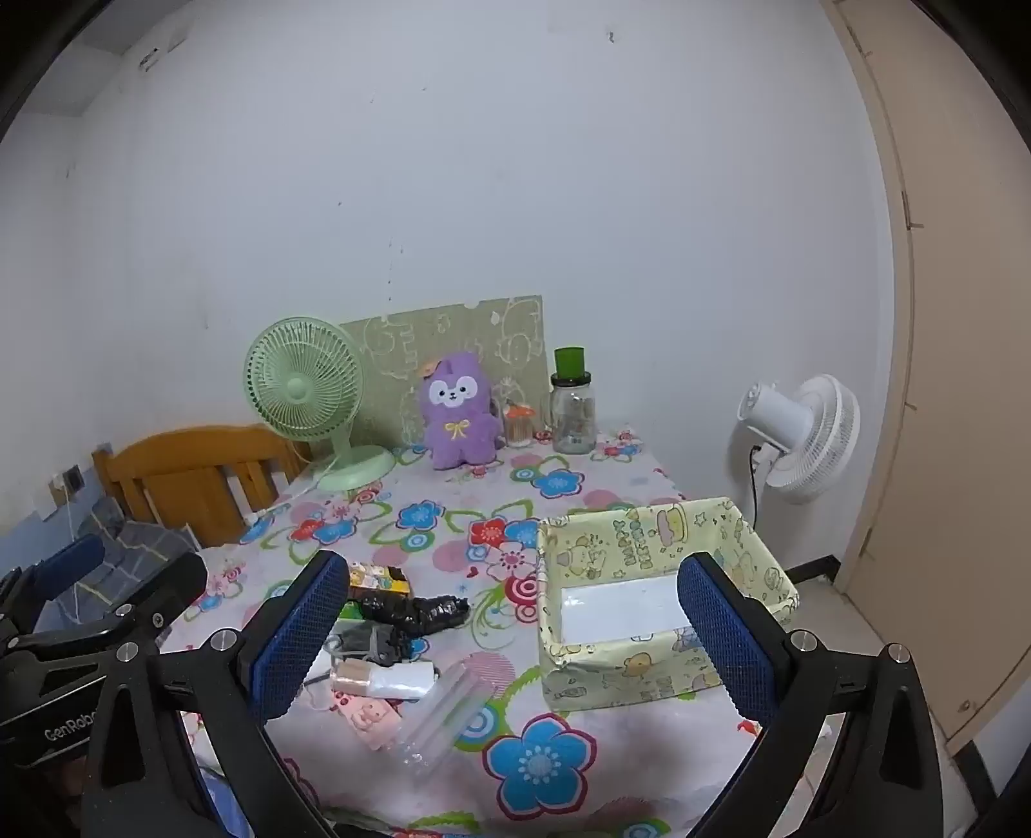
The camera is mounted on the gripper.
If the arms must not cross, with one working from the image's left and the other from its right, which object goes to the left arm, the green lid at x=571, y=356 or the white fan at x=810, y=432?
the green lid
Which way should the green desk fan at x=302, y=370 slide to get farther from the centre of the photo, left or right?
left
To drag the white fan at x=810, y=432 toward the centre of the photo, which way should it be pulled, left or right?
left
If a tool sweeps the purple plush toy at x=463, y=428 rightward in the camera image, does the purple plush toy at x=463, y=428 get closer to the green desk fan at x=302, y=370?
no
